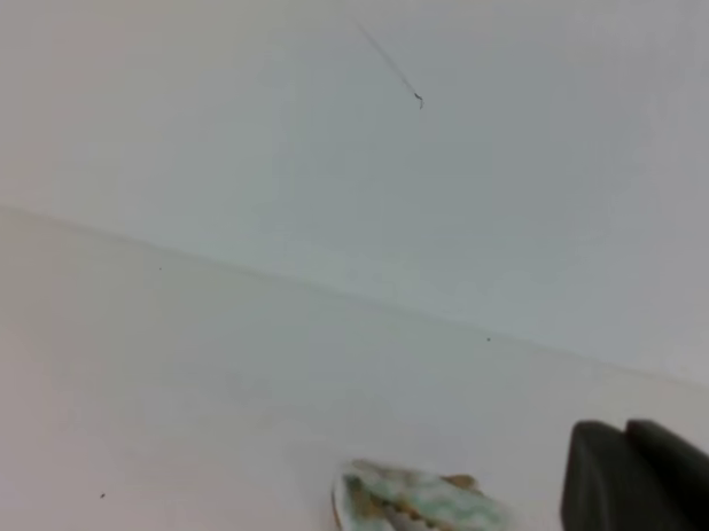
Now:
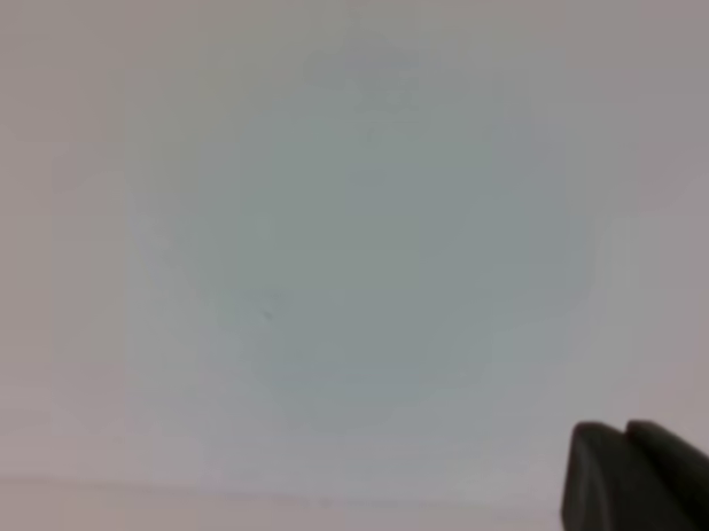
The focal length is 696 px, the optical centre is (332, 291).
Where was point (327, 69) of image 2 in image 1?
out of view
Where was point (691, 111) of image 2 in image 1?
out of view
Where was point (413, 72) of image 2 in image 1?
out of view
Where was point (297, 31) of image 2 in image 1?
out of view
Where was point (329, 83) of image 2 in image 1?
out of view
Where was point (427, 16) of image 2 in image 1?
out of view
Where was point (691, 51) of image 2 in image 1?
out of view
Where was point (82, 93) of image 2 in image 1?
out of view
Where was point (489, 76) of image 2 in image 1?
out of view
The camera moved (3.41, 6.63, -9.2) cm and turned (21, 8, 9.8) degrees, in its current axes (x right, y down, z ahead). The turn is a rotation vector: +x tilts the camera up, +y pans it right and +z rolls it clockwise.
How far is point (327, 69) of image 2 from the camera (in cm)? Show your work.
Same point in image 1: out of view, so can't triangulate
Estimated depth ≈ 34.2 cm
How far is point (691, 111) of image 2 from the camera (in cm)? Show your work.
Same point in image 1: out of view, so can't triangulate
Estimated depth ≈ 34.2 cm
